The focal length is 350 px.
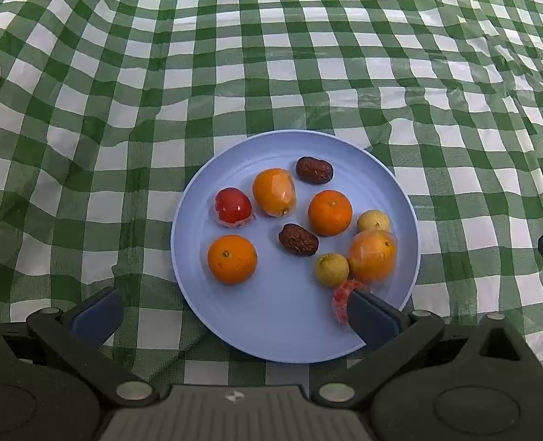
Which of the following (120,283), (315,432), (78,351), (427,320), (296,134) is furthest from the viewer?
(296,134)

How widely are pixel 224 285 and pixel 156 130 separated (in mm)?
180

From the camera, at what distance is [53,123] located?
0.270 metres

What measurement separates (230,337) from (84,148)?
0.226 metres

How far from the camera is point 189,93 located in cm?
36.3

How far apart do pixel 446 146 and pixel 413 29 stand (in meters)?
0.214

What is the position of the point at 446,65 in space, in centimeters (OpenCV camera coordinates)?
(24.1, -20.3, 38.4)

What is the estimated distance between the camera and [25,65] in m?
0.250

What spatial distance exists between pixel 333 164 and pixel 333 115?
72 mm

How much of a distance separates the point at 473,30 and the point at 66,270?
0.610 m

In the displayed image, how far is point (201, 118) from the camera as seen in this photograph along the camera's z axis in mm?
344

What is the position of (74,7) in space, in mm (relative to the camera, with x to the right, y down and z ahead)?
(-239, -267, 314)

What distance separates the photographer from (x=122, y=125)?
13.06 inches

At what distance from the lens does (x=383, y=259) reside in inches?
9.68

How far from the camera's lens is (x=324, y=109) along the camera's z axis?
35.0cm

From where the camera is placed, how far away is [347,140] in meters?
0.334

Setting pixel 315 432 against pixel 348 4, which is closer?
pixel 315 432

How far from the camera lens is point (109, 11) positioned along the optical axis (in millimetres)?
372

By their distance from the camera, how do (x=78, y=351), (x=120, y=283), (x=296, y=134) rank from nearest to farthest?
1. (x=78, y=351)
2. (x=120, y=283)
3. (x=296, y=134)

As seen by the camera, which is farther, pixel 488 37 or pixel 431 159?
pixel 488 37

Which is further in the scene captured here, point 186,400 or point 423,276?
point 423,276

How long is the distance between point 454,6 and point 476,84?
0.168 metres

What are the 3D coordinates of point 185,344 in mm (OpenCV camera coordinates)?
(-63, 94, 241)
